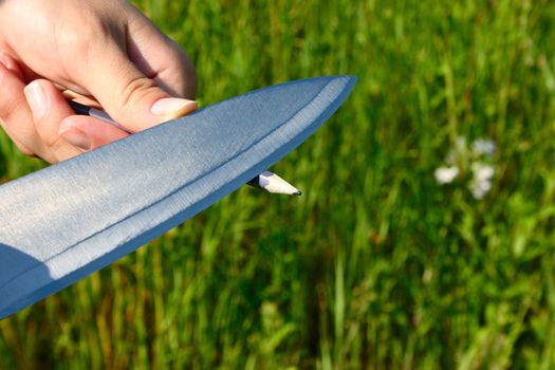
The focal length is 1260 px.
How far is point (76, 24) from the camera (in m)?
0.707
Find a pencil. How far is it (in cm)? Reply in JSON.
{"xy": [256, 182], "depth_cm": 58.6}
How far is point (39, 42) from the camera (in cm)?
74.4
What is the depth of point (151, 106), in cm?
66.0
